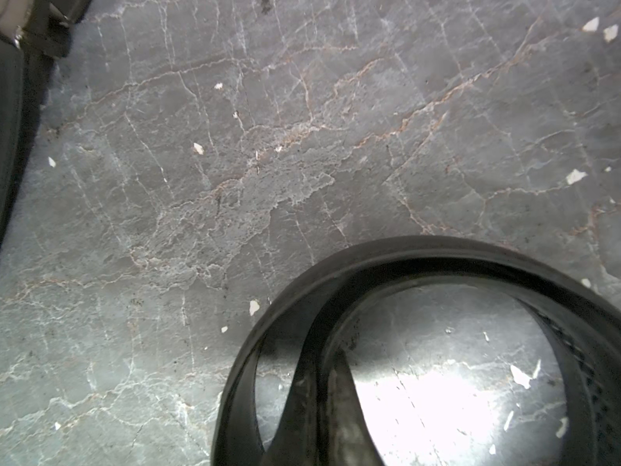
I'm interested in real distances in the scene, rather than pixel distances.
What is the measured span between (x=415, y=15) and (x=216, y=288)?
0.128m

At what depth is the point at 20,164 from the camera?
12.3 centimetres

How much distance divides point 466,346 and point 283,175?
0.304ft

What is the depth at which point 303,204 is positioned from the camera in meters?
0.105

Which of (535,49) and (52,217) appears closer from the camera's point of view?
(535,49)

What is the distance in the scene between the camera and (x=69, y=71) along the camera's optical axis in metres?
0.118

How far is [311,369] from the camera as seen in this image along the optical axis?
0.083 meters

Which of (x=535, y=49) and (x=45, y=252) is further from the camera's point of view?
(x=45, y=252)

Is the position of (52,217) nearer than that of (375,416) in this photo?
No

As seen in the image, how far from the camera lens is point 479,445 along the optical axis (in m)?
0.097

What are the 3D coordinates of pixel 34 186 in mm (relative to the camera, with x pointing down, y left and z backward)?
(-20, 123, -123)

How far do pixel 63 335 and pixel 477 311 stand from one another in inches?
6.85

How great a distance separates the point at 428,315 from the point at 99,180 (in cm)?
14.6

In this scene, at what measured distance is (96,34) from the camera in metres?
0.116

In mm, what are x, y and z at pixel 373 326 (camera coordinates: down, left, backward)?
(33, -24, -100)

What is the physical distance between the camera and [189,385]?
11.6 cm

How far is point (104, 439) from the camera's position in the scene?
0.405 ft

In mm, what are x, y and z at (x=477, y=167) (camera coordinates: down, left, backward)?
(-23, -62, -94)

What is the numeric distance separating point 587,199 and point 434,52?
75 millimetres

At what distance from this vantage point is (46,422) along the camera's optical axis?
12.7 centimetres

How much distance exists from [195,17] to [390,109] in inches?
3.48
